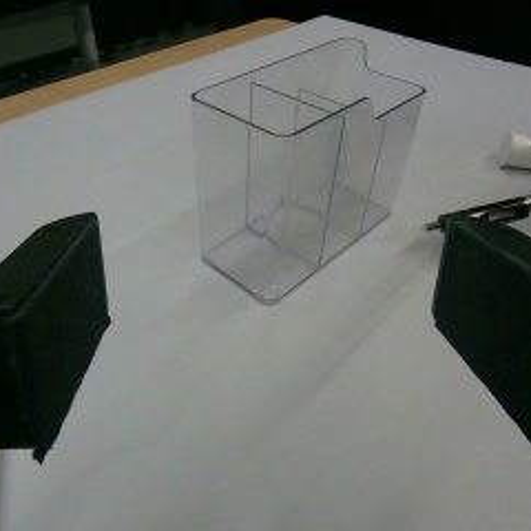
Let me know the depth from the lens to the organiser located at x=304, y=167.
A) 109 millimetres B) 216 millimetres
B
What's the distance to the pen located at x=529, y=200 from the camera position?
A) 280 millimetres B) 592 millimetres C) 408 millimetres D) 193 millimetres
A
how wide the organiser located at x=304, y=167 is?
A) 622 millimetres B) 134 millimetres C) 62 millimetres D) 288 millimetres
B
